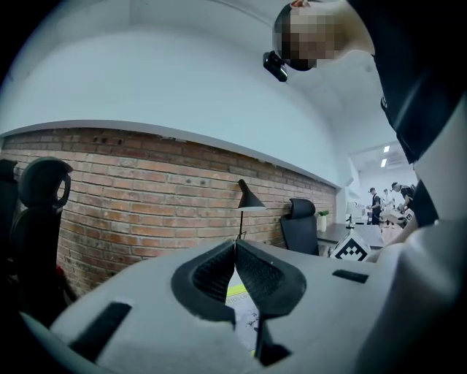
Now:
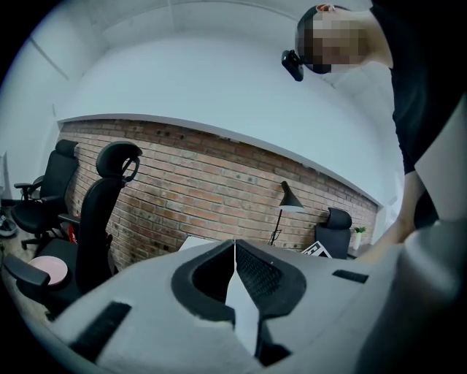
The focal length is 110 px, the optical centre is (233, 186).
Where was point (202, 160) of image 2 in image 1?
[144, 167]
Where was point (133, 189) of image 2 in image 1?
[75, 213]
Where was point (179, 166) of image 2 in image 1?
[118, 177]
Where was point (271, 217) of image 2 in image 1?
[232, 220]
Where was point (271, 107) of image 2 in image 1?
[220, 100]
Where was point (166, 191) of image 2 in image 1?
[108, 210]
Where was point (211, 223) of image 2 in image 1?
[166, 240]
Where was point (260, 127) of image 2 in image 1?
[208, 122]
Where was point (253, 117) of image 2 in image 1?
[199, 112]
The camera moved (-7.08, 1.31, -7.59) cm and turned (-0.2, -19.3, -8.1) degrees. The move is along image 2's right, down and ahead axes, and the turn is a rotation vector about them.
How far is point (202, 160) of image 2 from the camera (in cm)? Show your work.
In image 1: (144, 167)
Lens distortion: too large to triangulate
Estimated depth ≈ 71.6 cm
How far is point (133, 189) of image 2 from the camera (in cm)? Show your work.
In image 1: (75, 213)
Lens distortion: too large to triangulate
Estimated depth ≈ 62.6 cm
